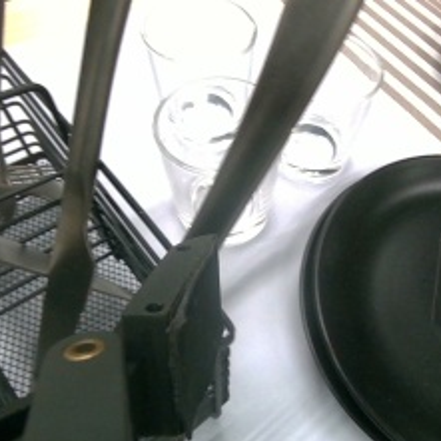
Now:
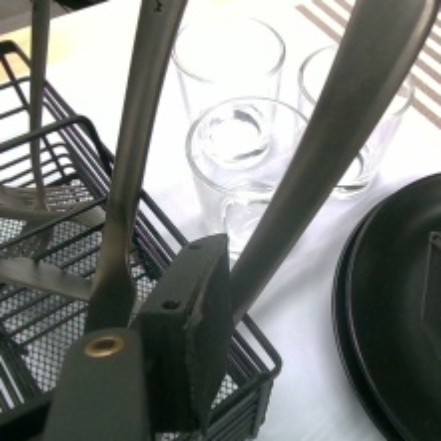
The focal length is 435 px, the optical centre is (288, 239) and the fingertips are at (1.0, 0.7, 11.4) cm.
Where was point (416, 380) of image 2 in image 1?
[380, 359]
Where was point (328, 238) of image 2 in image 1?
[299, 222]
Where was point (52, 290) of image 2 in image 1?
[12, 263]
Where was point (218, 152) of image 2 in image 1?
[191, 136]
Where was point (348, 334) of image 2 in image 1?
[314, 315]
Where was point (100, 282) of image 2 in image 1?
[59, 256]
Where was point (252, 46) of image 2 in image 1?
[223, 24]
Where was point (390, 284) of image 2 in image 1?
[357, 267]
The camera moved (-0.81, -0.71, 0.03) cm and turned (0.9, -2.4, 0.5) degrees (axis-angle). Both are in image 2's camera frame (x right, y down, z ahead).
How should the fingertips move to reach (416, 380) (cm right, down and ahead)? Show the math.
Same point in image 1: (380, 359)
Lens distortion: small
Corrected for the turn = (380, 359) rotated by (-0.9, 2.4, -0.5) degrees = (401, 367)
Shift in x = 401 - 416 = -15 px
Pixels from centre = 401 - 288 = 113 px
Depth = (focal length * move right - pixels from centre * move ahead) / shift = (435 * (-0.81) - 113 * 0.03) / (-15) = (-352.35 - 3.39) / (-15) = -355.74 / (-15) = 23.7 cm
Right of the camera = (x - centre x) * depth / focal length = (416 - 288) * 23.7 / 435 = 7.0 cm
Down from the camera = (y - centre y) * depth / focal length = (380 - 239) * 23.7 / 435 = 7.7 cm
From the fingertips = (right, down, depth) - fingertips = (7.0, 7.7, 23.7) - (1.0, 0.7, 11.4) = (6.0, 7.0, 12.3) cm
Would the fingertips close on that exact spot? no
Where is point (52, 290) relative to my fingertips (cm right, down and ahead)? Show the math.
Same point in image 1: (12, 263)
Lens distortion: small
Corrected for the turn = (12, 263) rotated by (-0.9, 2.4, -0.5) degrees = (37, 271)
Shift in y = 271 - 290 = -19 px
Pixels from centre = 271 - 239 = 32 px
Depth = (focal length * move down - pixels from centre * move ahead) / shift = (435 * (-0.71) - 32 * 0.03) / (-19) = (-308.85 - 0.96) / (-19) = -309.81 / (-19) = 16.3 cm
Right of the camera = (x - centre x) * depth / focal length = (52 - 288) * 16.3 / 435 = -8.8 cm
Down from the camera = (y - centre y) * depth / focal length = (290 - 239) * 16.3 / 435 = 1.9 cm
From the fingertips = (right, down, depth) - fingertips = (-8.8, 1.9, 16.3) - (1.0, 0.7, 11.4) = (-9.8, 1.2, 4.9) cm
Would the fingertips close on that exact spot? no
